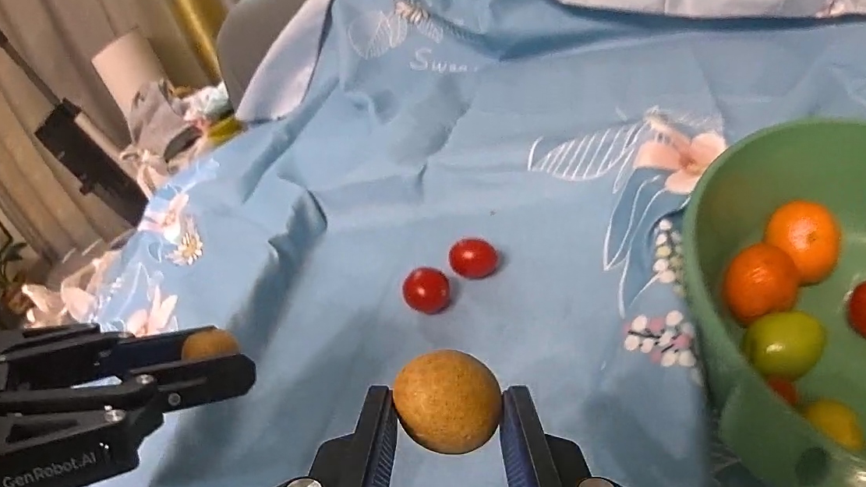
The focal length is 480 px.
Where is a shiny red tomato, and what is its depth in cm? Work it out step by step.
Position in the image: (471, 257)
Opposite edges: (449, 258), (498, 258)
Apparent size = 498 - 449 = 49 px
Physical size ≈ 3.0 cm
Depth = focal length · physical size / apparent size = 480 · 3.0 / 49 = 29.4 cm
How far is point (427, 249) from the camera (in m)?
0.342
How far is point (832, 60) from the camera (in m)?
0.300
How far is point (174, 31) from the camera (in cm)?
105.0
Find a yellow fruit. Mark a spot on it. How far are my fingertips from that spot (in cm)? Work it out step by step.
Where the fingertips would meet: pixel (453, 409), depth ≈ 12.9 cm
Yellow fruit: pixel (449, 401), depth ≈ 10.7 cm
Forward = object depth - fingertip depth = 10.7 - 12.9 = -2.2 cm
Right of the fingertips ≈ -0.1 cm
Down from the fingertips ≈ -0.8 cm
Straight-line distance = √(forward² + right² + down²) = √((-2.2)² + (-0.1)² + (-0.8)²) = 2.3 cm
